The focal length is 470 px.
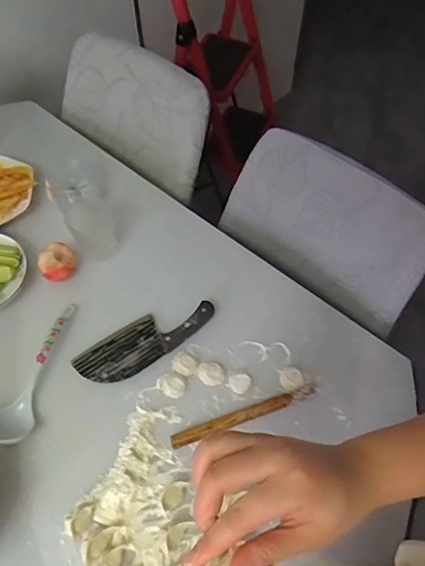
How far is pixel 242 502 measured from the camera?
28.2 centimetres

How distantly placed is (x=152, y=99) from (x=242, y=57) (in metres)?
0.77

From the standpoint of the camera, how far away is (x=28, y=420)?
2.322 ft

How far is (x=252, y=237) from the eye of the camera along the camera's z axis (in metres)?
1.00

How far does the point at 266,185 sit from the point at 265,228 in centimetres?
9.0

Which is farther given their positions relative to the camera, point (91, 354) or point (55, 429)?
point (91, 354)

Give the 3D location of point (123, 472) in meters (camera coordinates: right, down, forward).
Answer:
(-0.129, 0.277, 0.665)

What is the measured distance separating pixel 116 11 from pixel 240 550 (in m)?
1.58

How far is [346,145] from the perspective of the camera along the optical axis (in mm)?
2466

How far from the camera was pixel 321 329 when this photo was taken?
814mm

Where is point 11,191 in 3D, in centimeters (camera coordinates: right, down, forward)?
(-41.2, -18.7, 96.1)

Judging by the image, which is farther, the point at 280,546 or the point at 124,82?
the point at 124,82

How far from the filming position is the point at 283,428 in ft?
2.34

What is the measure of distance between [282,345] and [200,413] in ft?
0.60

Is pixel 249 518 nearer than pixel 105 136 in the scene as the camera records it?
Yes

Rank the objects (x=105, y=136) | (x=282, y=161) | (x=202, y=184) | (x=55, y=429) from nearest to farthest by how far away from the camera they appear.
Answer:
(x=55, y=429)
(x=282, y=161)
(x=105, y=136)
(x=202, y=184)

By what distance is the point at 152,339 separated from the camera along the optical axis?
0.79 meters

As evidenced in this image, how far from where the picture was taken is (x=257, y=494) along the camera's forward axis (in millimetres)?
282

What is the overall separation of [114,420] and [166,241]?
361mm

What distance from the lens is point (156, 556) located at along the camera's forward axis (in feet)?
2.02

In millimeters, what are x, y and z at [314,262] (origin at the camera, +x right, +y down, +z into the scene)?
(199, -38, 919)

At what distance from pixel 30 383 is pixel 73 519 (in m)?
0.23

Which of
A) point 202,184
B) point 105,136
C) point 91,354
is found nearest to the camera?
point 91,354
